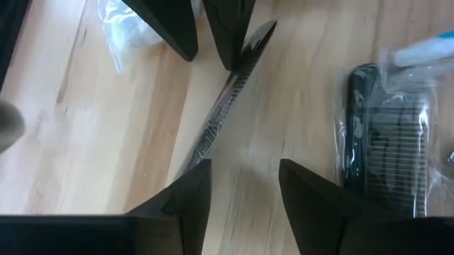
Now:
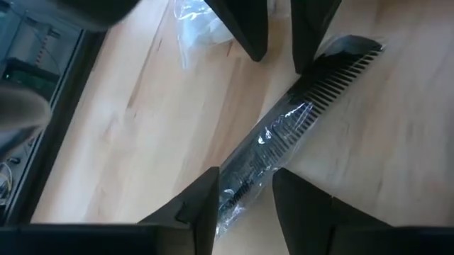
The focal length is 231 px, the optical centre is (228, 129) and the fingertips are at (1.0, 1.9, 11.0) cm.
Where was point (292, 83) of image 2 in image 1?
[225, 79]
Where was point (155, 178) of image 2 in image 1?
[93, 175]
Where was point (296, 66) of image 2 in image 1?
[224, 64]
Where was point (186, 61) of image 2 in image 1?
[120, 64]
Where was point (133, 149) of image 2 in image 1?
[67, 146]
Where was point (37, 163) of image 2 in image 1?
out of view
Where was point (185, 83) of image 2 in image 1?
[118, 82]
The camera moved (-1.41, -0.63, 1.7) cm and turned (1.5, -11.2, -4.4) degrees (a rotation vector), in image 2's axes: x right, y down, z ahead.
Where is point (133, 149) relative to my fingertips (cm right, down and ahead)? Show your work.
In image 1: (67, 146)
Lens distortion: small
With the camera's turn undone = (67, 146) rotated by (-1.5, 11.2, 4.4) degrees = (126, 140)
Shift in y = 140 - 149 = -9 px, too small to triangulate
Estimated depth ~ 17.6 cm
Right of the camera = (x - centre x) * depth / focal length = (133 - 228) * 17.6 / 231 = -7.2 cm
Down from the camera = (y - centre y) * depth / focal length = (149 - 129) * 17.6 / 231 = 1.5 cm
From the fingertips = (right, down, depth) - fingertips = (-7.2, 1.5, 17.6) - (1.0, 1.9, 11.0) = (-8.2, -0.4, 6.6) cm
If I closed now, would that point be between the fingertips? no
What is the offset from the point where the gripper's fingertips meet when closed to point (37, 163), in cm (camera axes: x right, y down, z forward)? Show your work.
In image 1: out of view, so can't triangulate
Estimated depth ~ 24.7 cm
Right of the camera ~ -20.7 cm
Down from the camera ~ 3.6 cm
From the fingertips = (right, down, depth) - fingertips = (-20.7, 3.6, 24.7) - (1.0, 1.9, 11.0) = (-21.7, 1.7, 13.7) cm
If I closed now, would that point be between the fingertips? no
